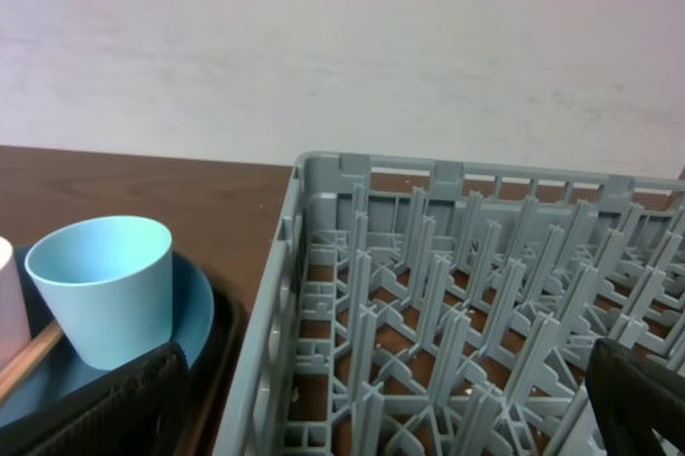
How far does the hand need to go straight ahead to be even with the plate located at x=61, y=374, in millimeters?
127 millimeters

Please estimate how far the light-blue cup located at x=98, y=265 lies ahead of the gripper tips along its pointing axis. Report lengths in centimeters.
16.9 centimeters

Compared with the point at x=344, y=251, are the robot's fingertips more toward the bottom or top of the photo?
bottom

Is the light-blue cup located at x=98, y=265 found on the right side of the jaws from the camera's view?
no

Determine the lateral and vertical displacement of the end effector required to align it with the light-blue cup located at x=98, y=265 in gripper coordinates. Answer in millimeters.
left 192 millimeters; down 68 millimeters

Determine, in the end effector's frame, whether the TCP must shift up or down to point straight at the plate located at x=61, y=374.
down

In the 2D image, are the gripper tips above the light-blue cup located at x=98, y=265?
no

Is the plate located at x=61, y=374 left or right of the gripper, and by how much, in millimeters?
left 206 millimeters

